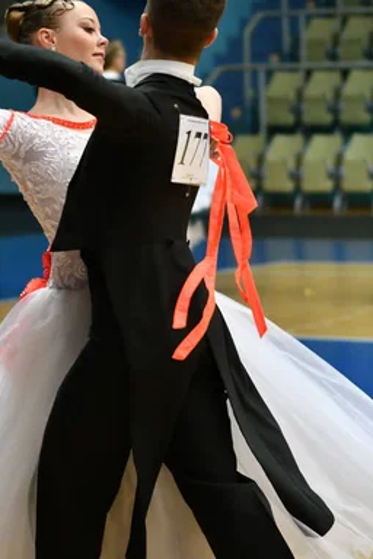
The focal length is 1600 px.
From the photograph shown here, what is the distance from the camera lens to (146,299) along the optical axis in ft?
11.1

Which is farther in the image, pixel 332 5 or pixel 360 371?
pixel 332 5

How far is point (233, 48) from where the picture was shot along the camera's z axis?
19787 mm

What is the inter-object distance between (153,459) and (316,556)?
0.51 metres

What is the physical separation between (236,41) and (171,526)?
16.6 meters

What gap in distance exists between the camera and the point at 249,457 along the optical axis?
3.64 metres

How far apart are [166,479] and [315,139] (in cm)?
1450

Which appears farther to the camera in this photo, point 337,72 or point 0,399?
point 337,72

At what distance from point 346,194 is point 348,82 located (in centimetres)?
133

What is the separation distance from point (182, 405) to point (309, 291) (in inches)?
343

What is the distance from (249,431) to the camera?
3400mm

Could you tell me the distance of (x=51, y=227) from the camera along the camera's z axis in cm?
385

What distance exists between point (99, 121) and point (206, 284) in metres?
0.43

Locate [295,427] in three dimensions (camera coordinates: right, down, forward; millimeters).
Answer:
(253, 345, 3723)

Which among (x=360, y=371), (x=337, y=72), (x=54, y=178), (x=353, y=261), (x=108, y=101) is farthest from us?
(x=337, y=72)

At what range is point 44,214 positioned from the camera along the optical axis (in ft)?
12.6

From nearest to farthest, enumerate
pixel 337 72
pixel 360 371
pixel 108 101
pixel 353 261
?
pixel 108 101, pixel 360 371, pixel 353 261, pixel 337 72

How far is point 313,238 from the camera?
16352 mm

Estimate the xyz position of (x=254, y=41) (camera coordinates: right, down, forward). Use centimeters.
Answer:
(84, -296, 1988)

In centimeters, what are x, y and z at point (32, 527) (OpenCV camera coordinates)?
(-35, 56, 362)

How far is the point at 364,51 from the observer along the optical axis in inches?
729

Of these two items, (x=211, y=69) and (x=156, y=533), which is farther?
(x=211, y=69)

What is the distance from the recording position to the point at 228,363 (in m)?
3.47
